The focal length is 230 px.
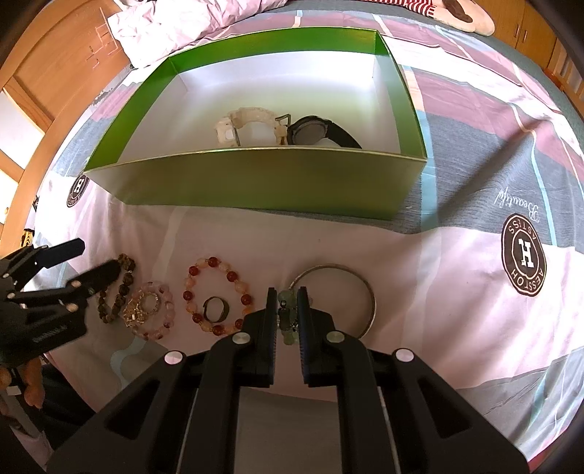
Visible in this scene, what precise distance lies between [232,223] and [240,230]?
0.033 feet

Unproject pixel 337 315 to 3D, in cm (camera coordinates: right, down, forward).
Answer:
(3.2, 5.1, 14.0)

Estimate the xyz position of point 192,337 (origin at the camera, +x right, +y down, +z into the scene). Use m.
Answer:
(-0.072, 0.076, 0.148)

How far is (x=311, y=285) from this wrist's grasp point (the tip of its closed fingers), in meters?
0.025

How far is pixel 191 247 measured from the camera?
17.3cm

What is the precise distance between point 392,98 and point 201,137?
7.69 inches

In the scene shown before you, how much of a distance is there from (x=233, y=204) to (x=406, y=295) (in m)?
0.145

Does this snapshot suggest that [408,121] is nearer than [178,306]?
Yes

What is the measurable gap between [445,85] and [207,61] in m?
0.329

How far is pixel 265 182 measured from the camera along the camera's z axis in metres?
0.135

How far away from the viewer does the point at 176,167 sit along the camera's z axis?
0.418 ft

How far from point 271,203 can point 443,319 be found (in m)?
0.153

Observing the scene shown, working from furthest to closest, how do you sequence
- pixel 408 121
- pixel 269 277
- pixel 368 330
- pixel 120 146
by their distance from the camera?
pixel 120 146 → pixel 269 277 → pixel 368 330 → pixel 408 121

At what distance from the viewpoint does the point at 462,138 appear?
0.171 m

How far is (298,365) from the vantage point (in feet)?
0.432

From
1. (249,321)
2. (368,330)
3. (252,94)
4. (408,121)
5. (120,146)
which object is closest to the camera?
(249,321)

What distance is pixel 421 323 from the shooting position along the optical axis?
0.127 meters

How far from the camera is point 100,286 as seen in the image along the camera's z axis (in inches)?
5.17

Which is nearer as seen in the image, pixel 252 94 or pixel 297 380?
pixel 297 380

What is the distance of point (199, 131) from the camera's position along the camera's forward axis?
222 mm

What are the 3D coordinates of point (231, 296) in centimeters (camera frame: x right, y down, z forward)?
(-4.1, 4.2, 15.5)

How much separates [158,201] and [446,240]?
246mm

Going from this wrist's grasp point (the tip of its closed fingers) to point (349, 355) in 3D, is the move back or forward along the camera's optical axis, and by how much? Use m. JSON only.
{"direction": "back", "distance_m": 0.064}

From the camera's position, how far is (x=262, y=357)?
0.070 metres

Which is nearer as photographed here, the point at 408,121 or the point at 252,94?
the point at 408,121

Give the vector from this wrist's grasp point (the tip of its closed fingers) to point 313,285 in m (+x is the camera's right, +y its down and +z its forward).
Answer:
(0.016, -0.004, 0.020)

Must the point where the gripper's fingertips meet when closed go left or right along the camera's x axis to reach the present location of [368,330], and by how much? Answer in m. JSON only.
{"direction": "right", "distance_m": 0.051}
